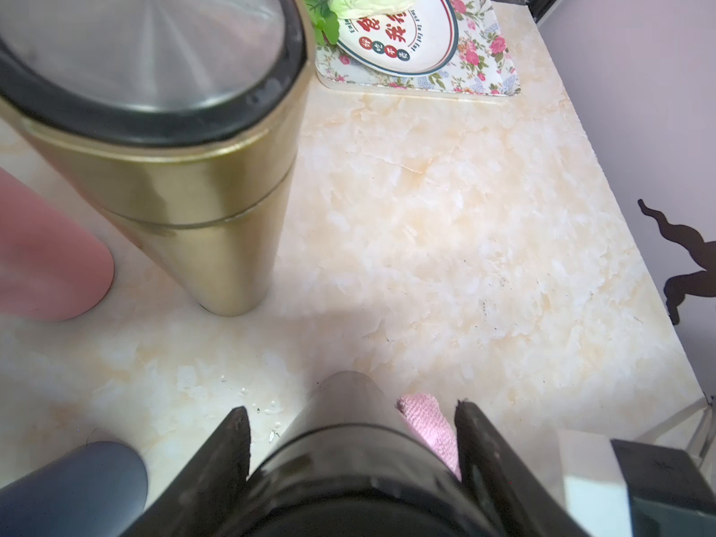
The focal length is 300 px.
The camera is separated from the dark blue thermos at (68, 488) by fifteen centimetres.
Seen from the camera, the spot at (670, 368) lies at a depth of forty-one centimetres.
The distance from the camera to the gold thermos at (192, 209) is seven centimetres.
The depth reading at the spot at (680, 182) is forty-five centimetres.
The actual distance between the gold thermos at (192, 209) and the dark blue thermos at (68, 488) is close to seventeen centimetres.
